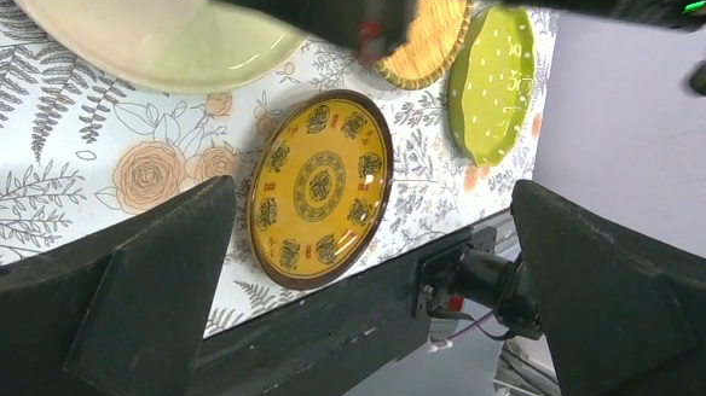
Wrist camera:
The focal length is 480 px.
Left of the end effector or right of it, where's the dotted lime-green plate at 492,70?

Right

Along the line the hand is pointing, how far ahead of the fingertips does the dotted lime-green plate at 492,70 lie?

Approximately 0.331 metres

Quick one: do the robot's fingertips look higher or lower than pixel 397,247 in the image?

Higher

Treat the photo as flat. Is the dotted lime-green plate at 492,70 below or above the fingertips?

Above

